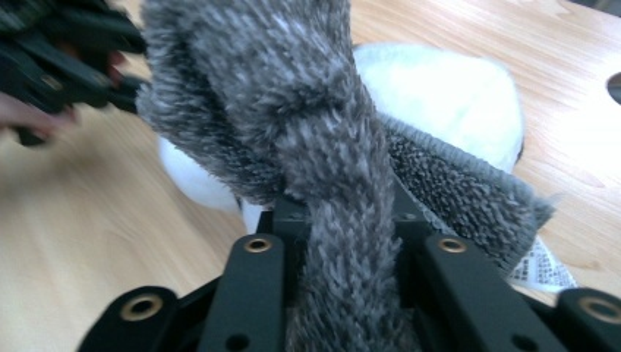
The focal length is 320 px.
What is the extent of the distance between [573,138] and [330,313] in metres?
0.271

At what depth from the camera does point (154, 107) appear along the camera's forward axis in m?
0.089

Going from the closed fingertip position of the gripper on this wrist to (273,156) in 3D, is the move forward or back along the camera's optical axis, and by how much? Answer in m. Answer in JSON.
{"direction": "back", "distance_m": 0.021}

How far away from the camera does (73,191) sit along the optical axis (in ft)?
0.908

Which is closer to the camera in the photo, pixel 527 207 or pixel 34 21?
pixel 527 207

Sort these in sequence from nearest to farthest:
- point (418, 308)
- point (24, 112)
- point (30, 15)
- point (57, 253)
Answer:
point (418, 308), point (30, 15), point (24, 112), point (57, 253)

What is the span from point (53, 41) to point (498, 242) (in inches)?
10.95

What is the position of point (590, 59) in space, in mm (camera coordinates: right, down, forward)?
(252, -105, 283)

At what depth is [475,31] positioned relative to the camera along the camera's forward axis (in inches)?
12.48

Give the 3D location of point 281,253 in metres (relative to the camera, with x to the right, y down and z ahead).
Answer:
(-0.006, 0.017, 0.071)

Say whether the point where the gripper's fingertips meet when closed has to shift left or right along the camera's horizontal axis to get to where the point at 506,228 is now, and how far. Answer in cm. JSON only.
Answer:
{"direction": "right", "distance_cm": 5.3}

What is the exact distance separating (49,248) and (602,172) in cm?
42.5

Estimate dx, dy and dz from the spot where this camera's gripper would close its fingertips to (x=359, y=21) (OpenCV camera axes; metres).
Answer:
(0.046, -0.178, 0.234)

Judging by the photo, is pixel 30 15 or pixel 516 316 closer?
pixel 516 316

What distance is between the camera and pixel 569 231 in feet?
0.691

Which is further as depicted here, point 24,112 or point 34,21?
point 24,112

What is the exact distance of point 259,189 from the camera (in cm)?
10.6

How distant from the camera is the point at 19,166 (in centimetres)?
29.9

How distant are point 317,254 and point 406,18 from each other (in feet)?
1.113

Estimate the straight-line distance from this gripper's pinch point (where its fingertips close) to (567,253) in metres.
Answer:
0.187

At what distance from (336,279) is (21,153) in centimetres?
37.3

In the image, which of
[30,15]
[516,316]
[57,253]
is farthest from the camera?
[57,253]

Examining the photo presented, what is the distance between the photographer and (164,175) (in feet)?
0.896

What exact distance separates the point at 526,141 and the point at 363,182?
233 millimetres

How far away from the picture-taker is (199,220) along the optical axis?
24.6cm

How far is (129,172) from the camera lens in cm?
28.0

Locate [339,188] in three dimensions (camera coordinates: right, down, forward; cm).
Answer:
(0.8, 0.3, 7.9)
